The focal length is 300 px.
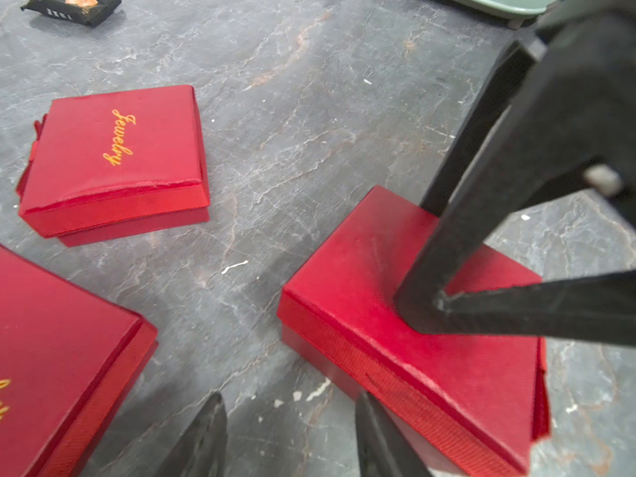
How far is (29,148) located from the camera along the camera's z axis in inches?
7.48

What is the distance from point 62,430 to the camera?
0.297 ft

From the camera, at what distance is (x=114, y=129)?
158 mm

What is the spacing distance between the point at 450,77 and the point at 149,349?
1.053 feet

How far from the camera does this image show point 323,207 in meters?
0.194

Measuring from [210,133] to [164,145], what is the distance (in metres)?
0.069

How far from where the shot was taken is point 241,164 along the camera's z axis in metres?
0.206

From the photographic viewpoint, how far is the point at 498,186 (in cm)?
6.8

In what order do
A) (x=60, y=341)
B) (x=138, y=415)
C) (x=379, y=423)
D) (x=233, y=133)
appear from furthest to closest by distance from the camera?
(x=233, y=133), (x=138, y=415), (x=60, y=341), (x=379, y=423)

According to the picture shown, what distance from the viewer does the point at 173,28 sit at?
0.292 meters

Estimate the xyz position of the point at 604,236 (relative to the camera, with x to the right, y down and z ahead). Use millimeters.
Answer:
(182, -1, 210)

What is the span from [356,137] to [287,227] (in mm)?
97

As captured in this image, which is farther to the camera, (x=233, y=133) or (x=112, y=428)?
(x=233, y=133)

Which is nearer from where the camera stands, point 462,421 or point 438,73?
point 462,421

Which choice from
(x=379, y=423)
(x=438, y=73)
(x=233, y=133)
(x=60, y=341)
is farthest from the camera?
(x=438, y=73)

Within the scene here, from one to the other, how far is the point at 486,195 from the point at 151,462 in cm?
14.8

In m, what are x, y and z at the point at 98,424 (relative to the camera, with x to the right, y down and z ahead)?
(-0.083, 0.065, 0.106)

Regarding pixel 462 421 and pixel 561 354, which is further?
pixel 561 354

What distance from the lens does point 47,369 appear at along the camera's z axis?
0.096 metres

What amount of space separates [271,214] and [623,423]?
0.196 m

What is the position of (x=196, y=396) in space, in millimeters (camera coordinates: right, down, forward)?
(-55, 66, 130)

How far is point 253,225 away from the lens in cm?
18.1

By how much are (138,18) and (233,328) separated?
1.097 ft
